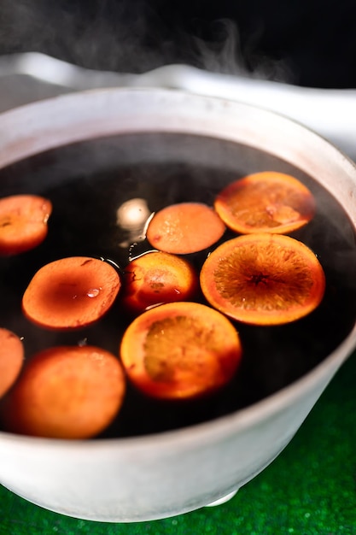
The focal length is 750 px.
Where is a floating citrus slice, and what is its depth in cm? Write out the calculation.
Position in the image: (263, 279)
Edge pixels: (201, 276), (324, 282)
Apparent size = sqrt((324 - 201)^2 + (282 - 276)^2) = 123 px
Actual size: about 7.4 cm
Depth = focal length * actual size / apparent size = 750 * 7.4 / 123 = 45.1 cm
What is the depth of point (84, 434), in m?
0.38
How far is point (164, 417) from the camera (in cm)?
39.0
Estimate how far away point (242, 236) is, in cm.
47.6
